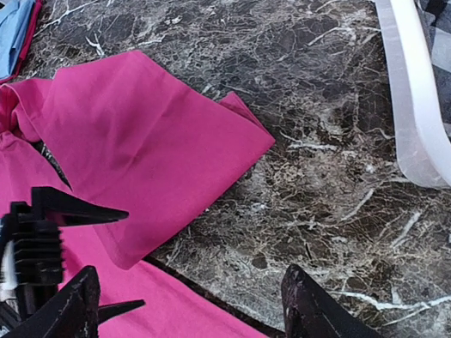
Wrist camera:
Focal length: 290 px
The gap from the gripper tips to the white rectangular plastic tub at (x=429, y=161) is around 4.3 in.
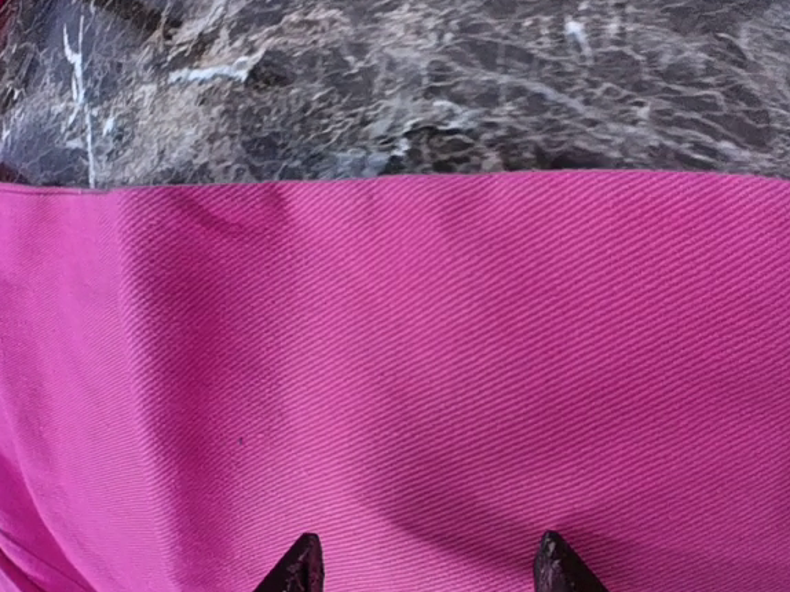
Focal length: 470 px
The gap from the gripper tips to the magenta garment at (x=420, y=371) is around 1.6 in.
